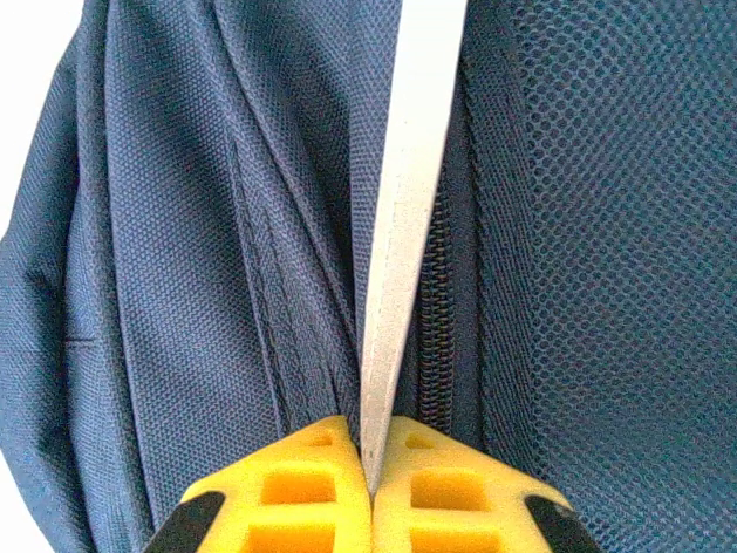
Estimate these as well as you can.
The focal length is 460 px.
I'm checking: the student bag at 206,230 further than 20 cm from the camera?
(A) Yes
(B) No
B
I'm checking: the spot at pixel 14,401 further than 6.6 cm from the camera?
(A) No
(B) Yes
B
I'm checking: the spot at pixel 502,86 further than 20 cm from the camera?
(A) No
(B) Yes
A
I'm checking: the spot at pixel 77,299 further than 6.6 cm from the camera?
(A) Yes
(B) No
A
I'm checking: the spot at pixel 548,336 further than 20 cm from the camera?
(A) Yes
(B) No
B
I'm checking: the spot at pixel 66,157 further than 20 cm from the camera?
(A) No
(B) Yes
A
